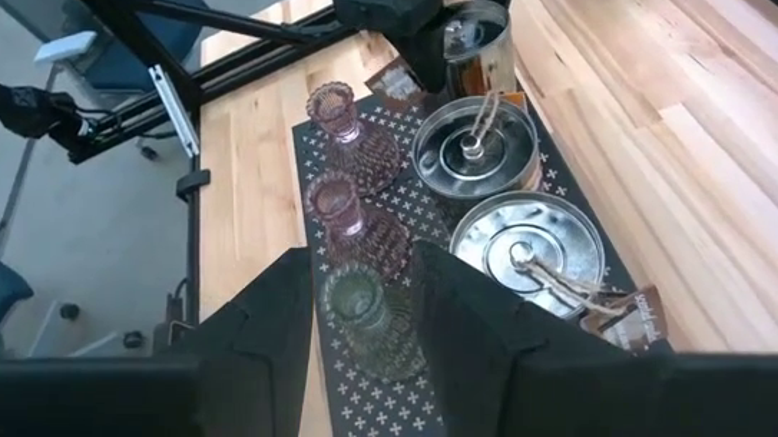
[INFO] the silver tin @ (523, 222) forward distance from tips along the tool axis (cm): 13.5
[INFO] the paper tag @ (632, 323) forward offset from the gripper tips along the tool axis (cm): 8.5
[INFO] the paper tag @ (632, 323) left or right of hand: right
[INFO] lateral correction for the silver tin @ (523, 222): right
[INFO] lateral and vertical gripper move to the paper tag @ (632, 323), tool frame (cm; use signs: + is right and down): 13.7, 8.3
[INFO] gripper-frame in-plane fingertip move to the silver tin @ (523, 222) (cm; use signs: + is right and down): 10.1, 5.5
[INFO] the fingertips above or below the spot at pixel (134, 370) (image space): above
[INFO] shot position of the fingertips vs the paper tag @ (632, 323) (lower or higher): higher
